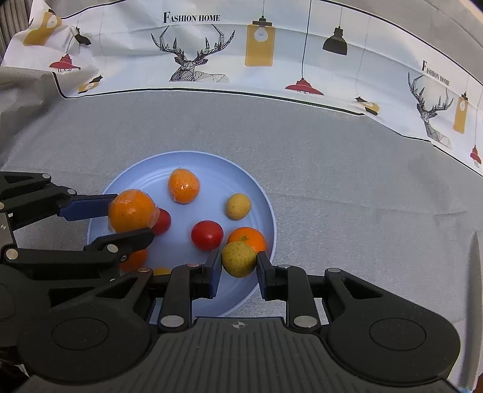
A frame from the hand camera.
Q: Find a small yellow fruit and give the pixel.
A: (238, 206)
Q: Find a yellow-green lemon. Give the pixel, then the depth in inches.
A: (239, 259), 5 inches
Q: how far away is the red tomato at (207, 235) from the camera in this shot
Round it.
A: 8 inches.
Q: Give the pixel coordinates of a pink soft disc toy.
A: I can't see the pink soft disc toy here.
